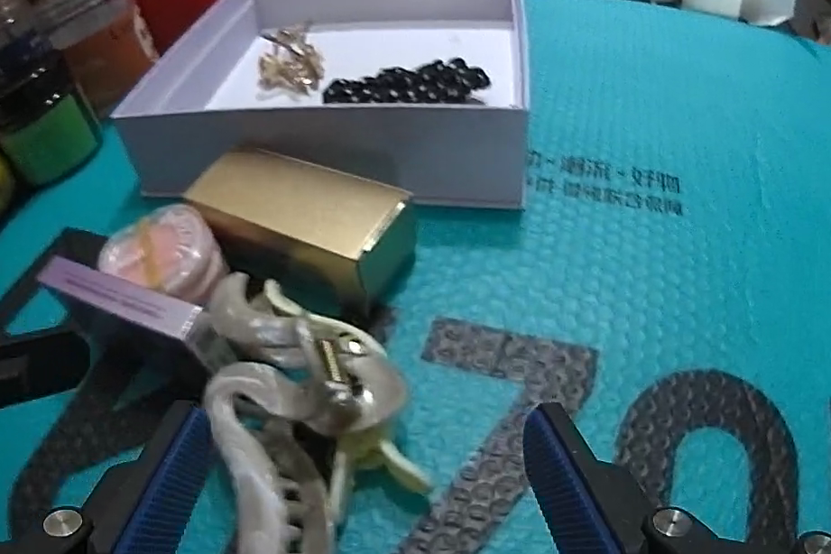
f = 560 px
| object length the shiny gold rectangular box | 4.3 in |
